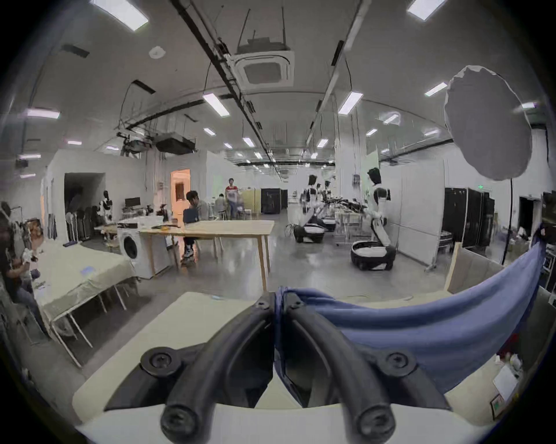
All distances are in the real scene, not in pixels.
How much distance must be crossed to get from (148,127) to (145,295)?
6726mm

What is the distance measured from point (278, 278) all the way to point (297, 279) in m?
0.26

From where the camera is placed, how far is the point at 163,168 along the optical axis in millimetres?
6085

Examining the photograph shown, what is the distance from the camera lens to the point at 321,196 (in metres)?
3.66

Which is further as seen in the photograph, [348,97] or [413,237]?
[348,97]

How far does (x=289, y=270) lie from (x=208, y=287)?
3.944 feet

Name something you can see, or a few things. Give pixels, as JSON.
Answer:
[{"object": "shirt", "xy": [421, 333]}, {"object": "light wooden table", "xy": [210, 228]}]

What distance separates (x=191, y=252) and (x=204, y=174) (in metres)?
4.66

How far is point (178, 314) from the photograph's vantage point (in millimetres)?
757

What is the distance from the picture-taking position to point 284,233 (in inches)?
185.91

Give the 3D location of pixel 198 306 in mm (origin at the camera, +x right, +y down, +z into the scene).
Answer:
(-500, 526, 867)

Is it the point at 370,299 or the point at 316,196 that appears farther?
the point at 316,196

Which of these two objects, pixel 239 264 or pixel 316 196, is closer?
pixel 239 264

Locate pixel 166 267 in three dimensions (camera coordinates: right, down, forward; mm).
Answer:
(-1873, 752, 2305)

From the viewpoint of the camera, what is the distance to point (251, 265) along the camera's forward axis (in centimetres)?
261.9

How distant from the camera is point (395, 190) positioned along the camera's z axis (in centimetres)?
278.1

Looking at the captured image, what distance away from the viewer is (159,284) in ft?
5.80

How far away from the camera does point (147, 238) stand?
1.80 meters
